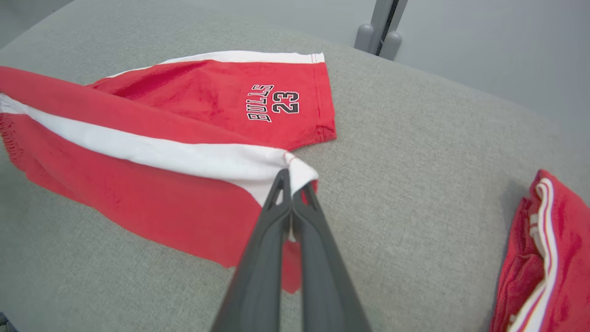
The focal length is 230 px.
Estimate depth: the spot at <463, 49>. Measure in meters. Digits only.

0.490

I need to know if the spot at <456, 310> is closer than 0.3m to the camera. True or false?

True.

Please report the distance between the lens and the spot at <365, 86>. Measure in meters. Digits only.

0.292

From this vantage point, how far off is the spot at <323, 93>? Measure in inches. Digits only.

10.9

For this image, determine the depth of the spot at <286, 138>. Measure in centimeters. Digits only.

24.6

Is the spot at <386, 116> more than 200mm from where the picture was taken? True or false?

True.

